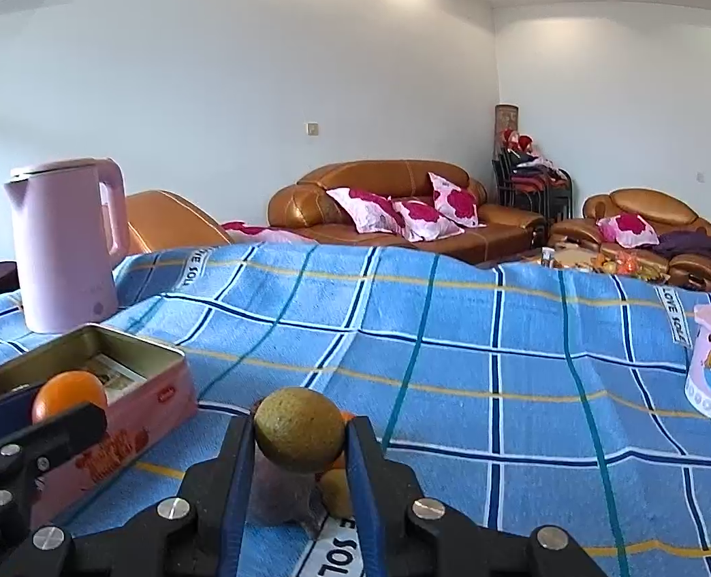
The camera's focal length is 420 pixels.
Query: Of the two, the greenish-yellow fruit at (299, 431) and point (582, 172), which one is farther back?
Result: Point (582, 172)
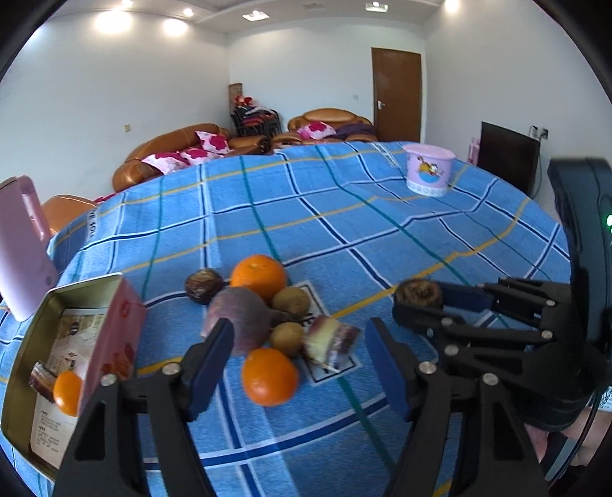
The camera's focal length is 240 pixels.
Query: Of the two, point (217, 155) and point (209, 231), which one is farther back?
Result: Point (217, 155)
